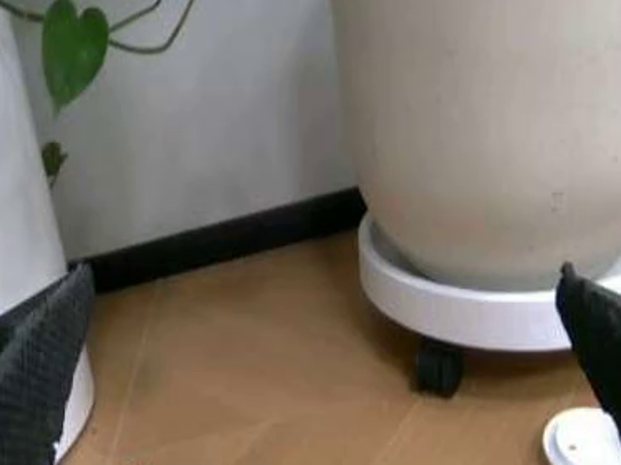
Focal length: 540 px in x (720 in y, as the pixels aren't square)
Can you tell how far point <316, 244> is from the camera?
Approximately 1025 millimetres
Can you tell how far point <482, 406> is from the camera?
Approximately 610 millimetres
Can you tell how far point <356, 82> is from the camera?
Approximately 623 millimetres
Can you tell how far point <10, 450> is from the camera?
Approximately 81 millimetres
Can you tell how far point <400, 261> is from the camera?
Approximately 688 millimetres
Can you tell how far point <510, 115> is from the camera?
Approximately 518 millimetres
